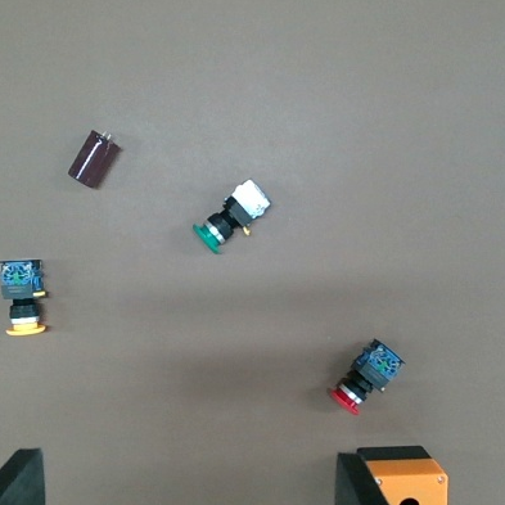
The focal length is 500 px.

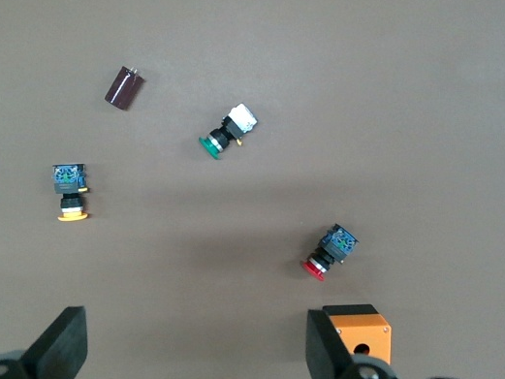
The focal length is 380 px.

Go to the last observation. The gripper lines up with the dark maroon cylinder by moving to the left.
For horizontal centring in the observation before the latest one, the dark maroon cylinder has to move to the right.
